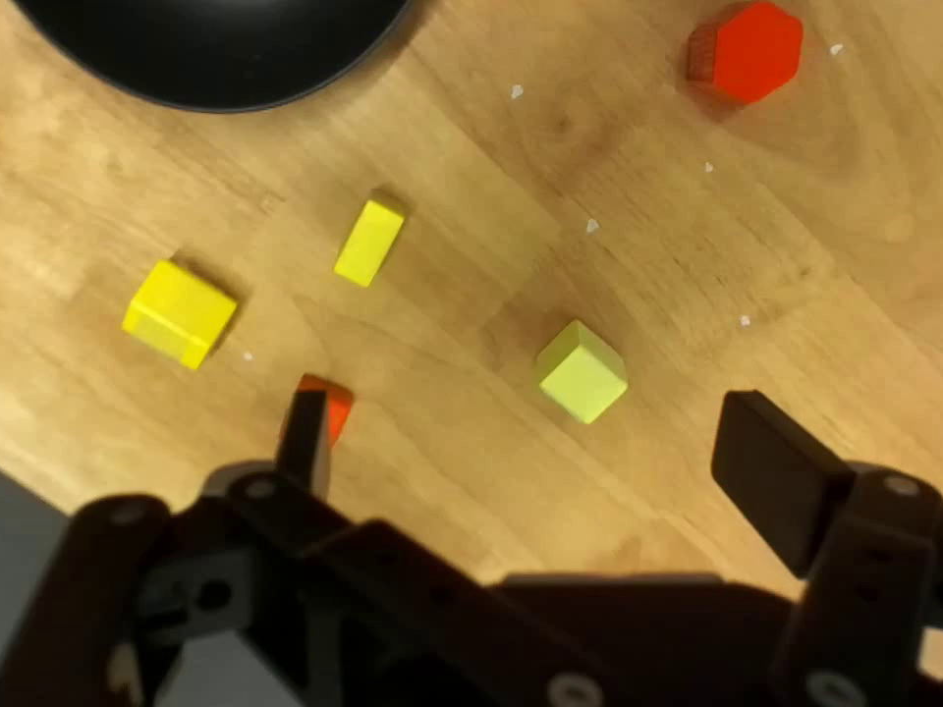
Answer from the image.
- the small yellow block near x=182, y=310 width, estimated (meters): 0.041
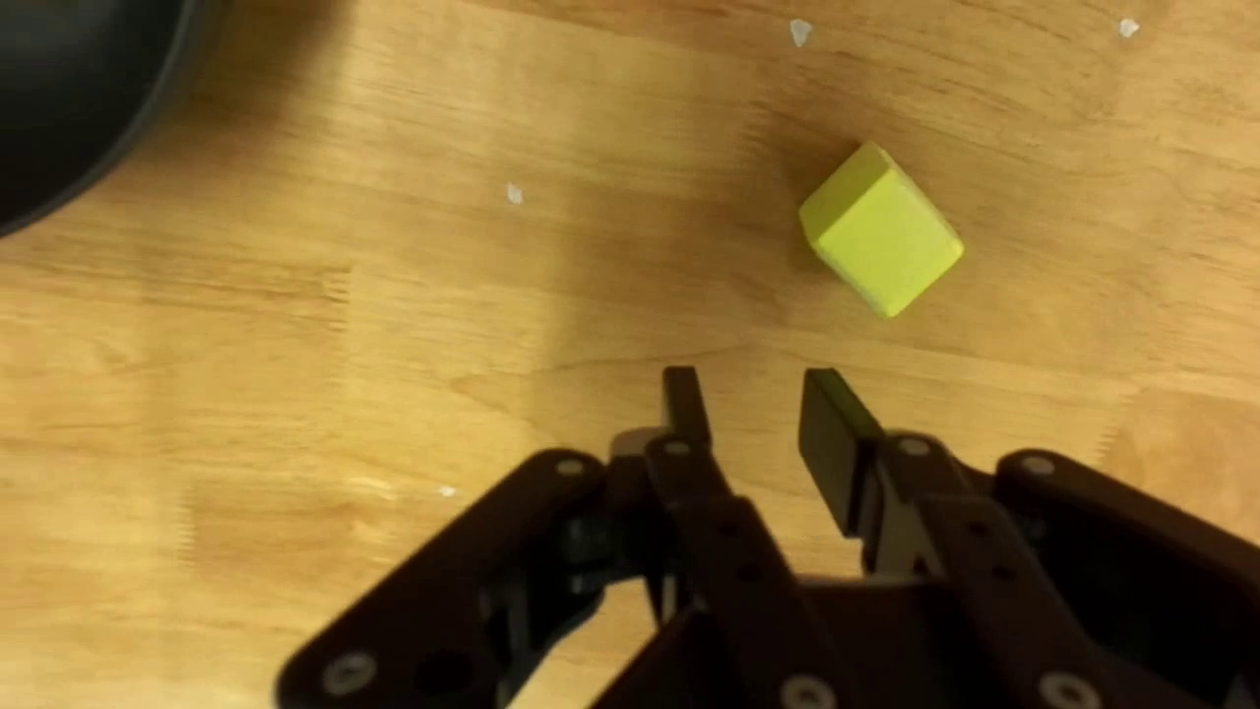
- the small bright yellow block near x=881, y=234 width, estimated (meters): 0.029
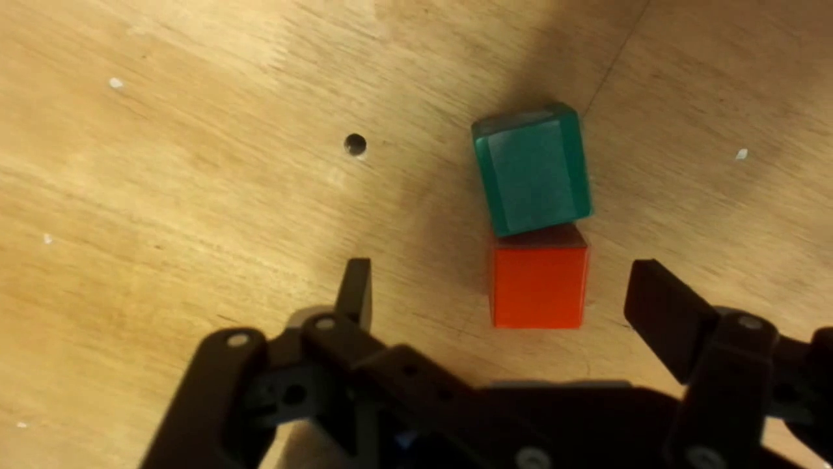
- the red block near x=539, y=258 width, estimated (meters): 0.037
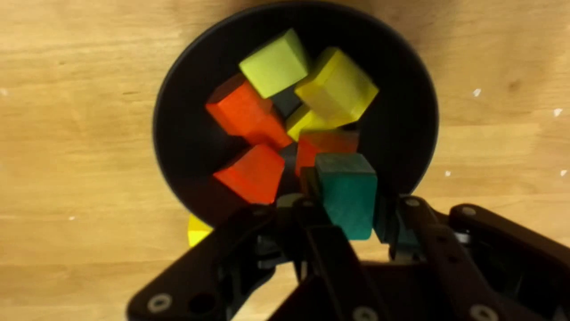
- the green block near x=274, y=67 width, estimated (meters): 0.039
